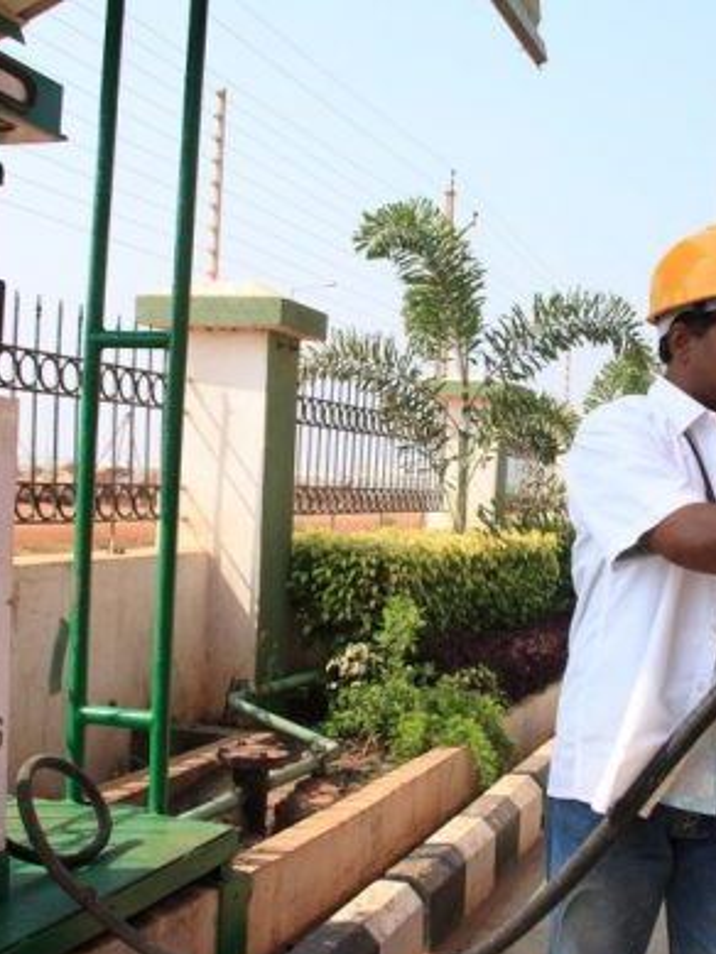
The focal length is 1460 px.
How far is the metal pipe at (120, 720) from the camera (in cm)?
372.7
